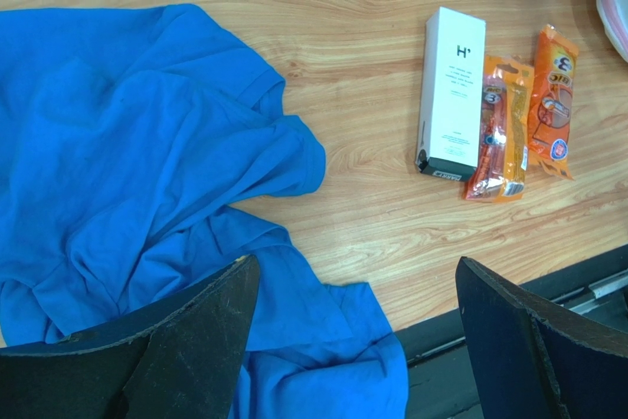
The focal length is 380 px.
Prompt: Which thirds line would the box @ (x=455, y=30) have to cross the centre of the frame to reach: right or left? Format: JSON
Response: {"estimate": "left"}

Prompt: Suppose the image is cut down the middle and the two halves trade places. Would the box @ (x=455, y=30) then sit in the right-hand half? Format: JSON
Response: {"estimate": "no"}

